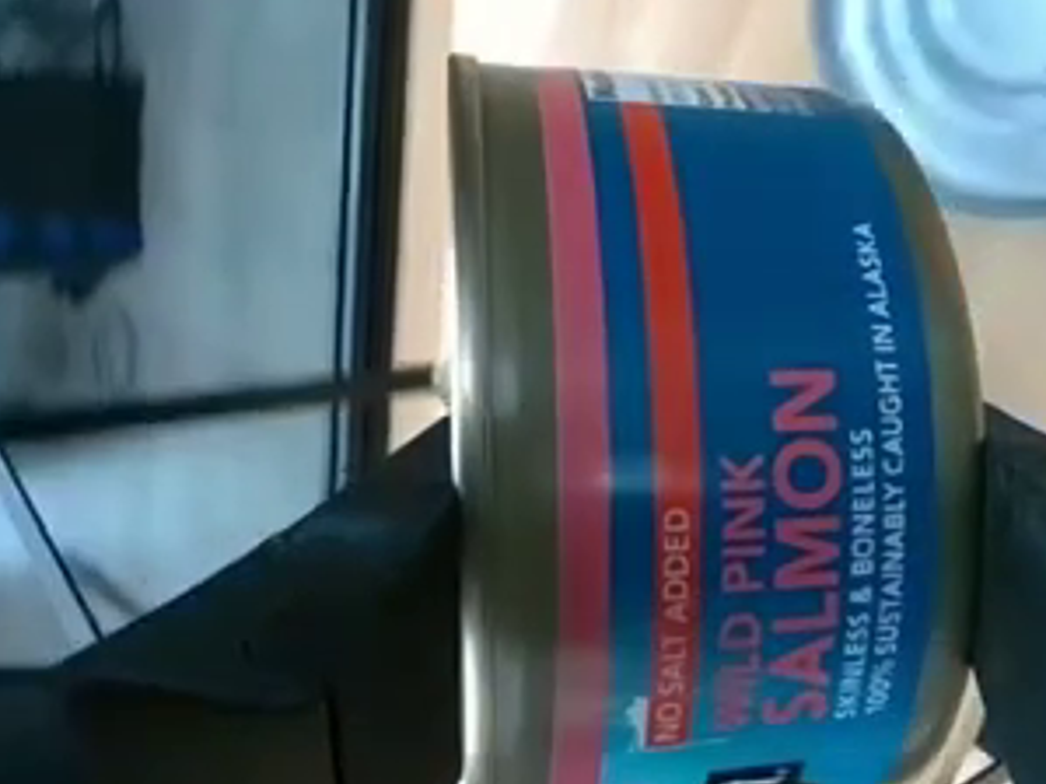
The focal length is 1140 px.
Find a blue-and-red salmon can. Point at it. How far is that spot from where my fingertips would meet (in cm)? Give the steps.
Where the fingertips would meet: pixel (709, 471), depth ~ 11.0 cm
Blue-and-red salmon can: pixel (708, 467), depth ~ 8.7 cm
Forward = object depth - fingertip depth = 8.7 - 11.0 = -2.3 cm
Right of the fingertips ~ -0.2 cm
Down from the fingertips ~ -0.4 cm
Distance = sqrt(forward**2 + right**2 + down**2) = sqrt((-2.3)**2 + (-0.2)**2 + (-0.4)**2) = 2.3 cm
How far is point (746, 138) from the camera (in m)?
0.102
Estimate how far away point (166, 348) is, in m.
2.540
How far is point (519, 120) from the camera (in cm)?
9.8
